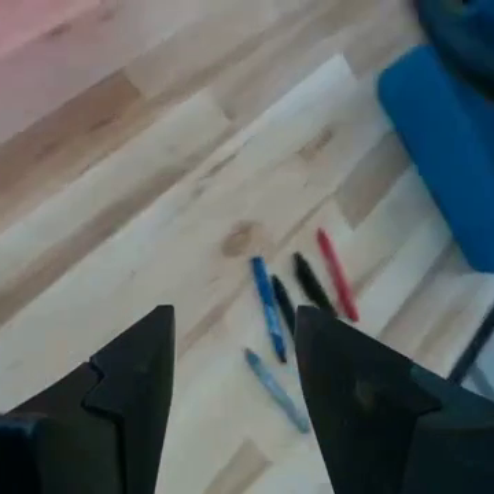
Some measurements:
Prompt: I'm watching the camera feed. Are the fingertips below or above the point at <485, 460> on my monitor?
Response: In the picture, the fingertips are above the point at <485, 460>.

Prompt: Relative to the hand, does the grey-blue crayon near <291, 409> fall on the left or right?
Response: The answer is right.

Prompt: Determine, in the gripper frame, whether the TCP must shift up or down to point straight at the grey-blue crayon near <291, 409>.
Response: Move the gripper down.

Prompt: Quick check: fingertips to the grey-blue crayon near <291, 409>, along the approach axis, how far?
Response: Still 7.7in.

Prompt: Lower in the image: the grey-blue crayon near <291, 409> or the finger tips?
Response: In the image, the grey-blue crayon near <291, 409> appears lower than the finger tips.

